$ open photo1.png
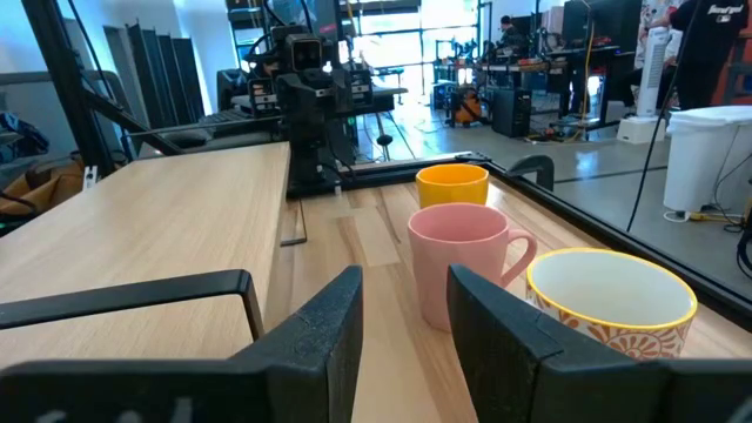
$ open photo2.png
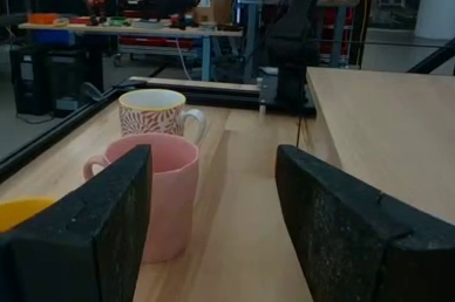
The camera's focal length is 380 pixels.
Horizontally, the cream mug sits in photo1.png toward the right.
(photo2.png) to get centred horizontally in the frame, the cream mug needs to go right.
